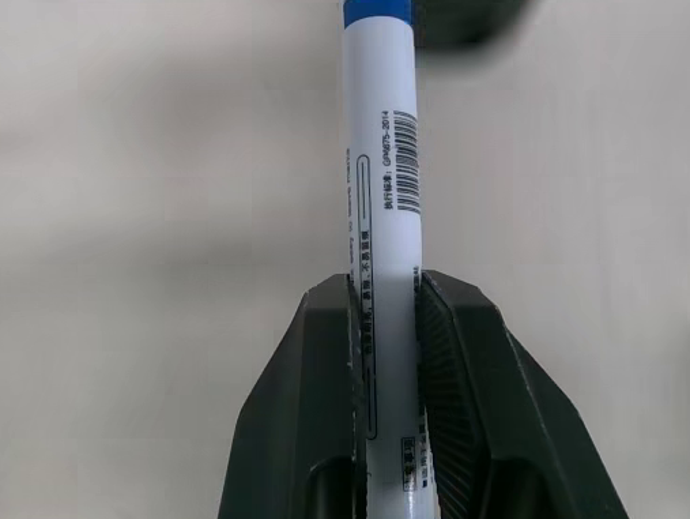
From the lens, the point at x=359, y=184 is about 0.096 m away.
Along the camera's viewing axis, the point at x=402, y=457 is 0.088 m out.
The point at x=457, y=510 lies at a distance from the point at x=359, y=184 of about 0.054 m.
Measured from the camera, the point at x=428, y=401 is 0.083 m away.
